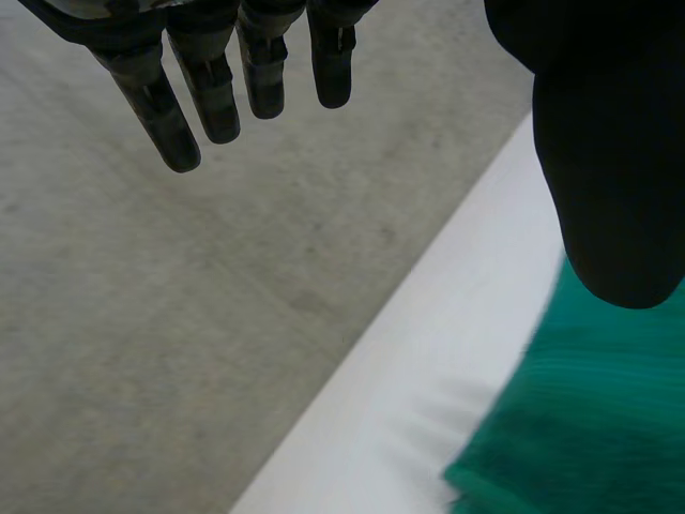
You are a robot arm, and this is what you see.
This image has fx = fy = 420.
For the spot at pixel (419, 77) and the spot at pixel (422, 269), whose distance to the camera is larger? Reply in plain English.
The spot at pixel (419, 77) sits farther back.
Which has more distance from the camera: the spot at pixel (465, 184) or the spot at pixel (116, 153)? Reply in plain English.
The spot at pixel (465, 184) lies farther out.
The spot at pixel (290, 250) is how far from the camera (inches)? Reply in plain English.
It's 26.0 inches away.
Is the camera more than 4.8 inches away from the spot at pixel (514, 417)? Answer yes or no.
Yes
